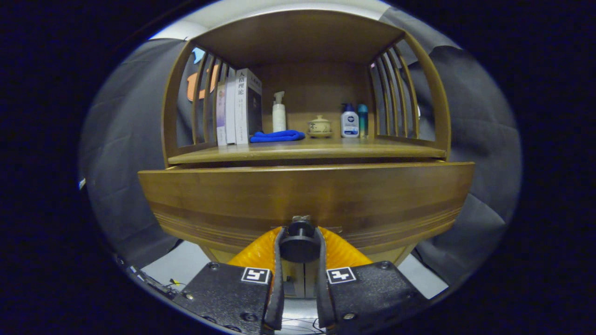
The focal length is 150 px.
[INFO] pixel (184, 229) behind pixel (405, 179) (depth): 3.5 cm
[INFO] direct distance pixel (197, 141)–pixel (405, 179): 41.3 cm
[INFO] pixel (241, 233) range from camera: 14.6 cm
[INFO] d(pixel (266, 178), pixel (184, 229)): 18.2 cm
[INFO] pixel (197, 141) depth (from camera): 29.9 cm
